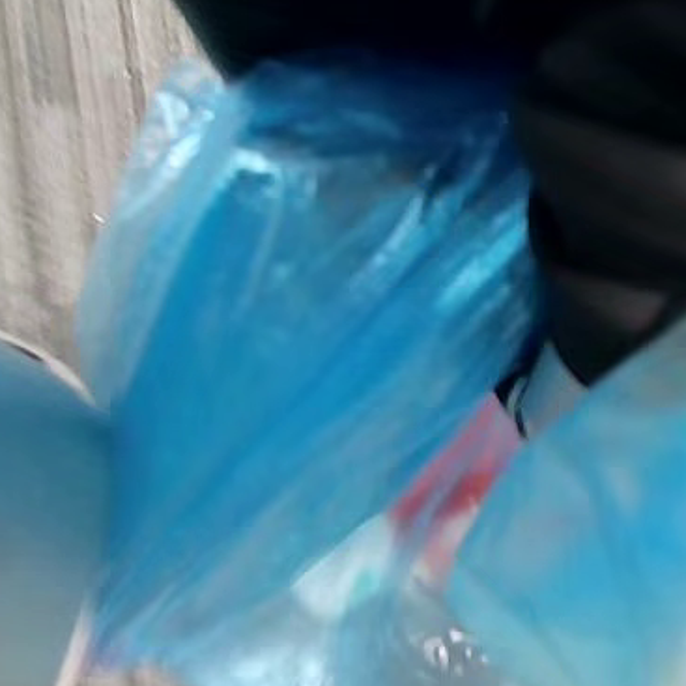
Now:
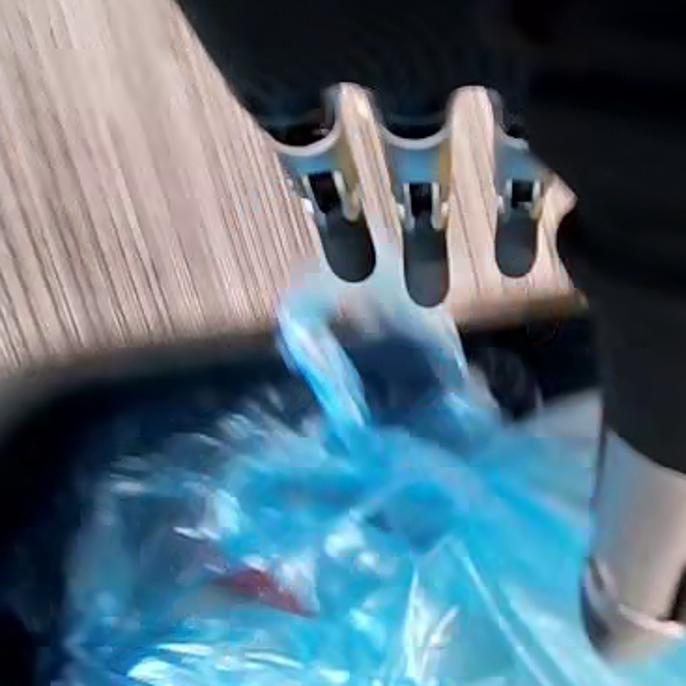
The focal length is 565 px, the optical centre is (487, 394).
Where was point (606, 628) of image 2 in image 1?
on the gripper
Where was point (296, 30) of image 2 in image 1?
on the gripper
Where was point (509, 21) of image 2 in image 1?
on the gripper
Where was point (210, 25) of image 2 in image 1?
on the gripper
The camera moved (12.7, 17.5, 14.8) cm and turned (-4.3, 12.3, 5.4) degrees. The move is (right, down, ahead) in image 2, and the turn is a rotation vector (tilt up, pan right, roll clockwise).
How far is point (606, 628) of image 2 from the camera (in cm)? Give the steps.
Match in image 1: it moves with the camera, so can't triangulate
Depth ≈ 8.8 cm
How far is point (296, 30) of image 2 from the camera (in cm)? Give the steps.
Match in image 1: it moves with the camera, so can't triangulate
Depth ≈ 6.4 cm
